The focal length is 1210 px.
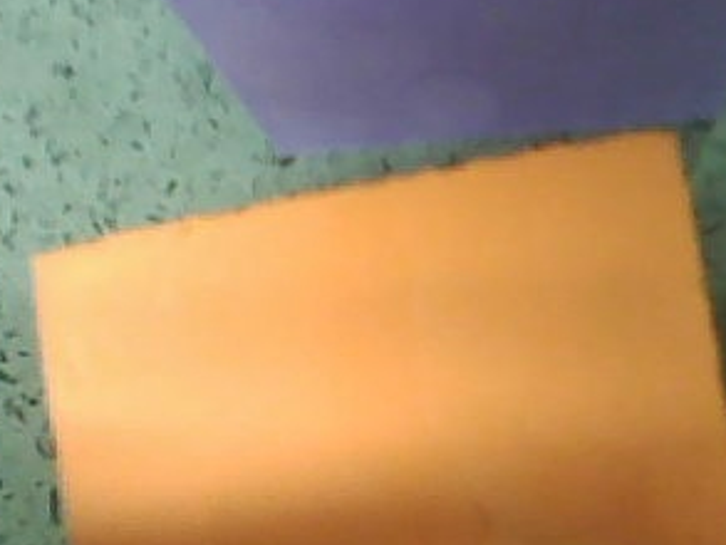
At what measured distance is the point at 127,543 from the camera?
0.106 m

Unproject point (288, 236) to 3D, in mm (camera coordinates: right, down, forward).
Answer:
(-7, -3, 109)

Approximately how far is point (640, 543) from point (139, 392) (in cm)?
4.4

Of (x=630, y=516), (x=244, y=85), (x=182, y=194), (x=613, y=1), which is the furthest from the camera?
(x=182, y=194)

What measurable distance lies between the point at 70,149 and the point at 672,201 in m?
0.101

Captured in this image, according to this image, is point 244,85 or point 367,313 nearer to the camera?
point 367,313

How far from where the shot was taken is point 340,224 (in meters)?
0.109

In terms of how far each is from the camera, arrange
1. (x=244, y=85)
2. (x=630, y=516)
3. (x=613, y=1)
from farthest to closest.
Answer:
(x=244, y=85) > (x=613, y=1) > (x=630, y=516)

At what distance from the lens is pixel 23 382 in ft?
0.565

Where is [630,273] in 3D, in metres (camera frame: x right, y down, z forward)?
(0.023, 0.000, 0.104)

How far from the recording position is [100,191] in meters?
0.175

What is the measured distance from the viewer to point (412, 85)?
0.144 meters

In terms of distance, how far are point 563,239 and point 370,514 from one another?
0.094 ft

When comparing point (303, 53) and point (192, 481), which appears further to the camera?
point (303, 53)

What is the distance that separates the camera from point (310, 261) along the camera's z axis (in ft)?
0.356

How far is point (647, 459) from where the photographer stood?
0.331 ft

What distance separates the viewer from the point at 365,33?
12.7cm

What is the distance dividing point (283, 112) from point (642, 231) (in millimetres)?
62

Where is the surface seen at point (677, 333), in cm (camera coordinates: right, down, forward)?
(2.6, 0.5, 10.2)

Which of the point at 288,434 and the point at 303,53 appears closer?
the point at 288,434

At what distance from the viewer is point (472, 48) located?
133 mm

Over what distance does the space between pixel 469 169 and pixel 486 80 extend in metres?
0.038

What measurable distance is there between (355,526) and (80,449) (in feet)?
0.084
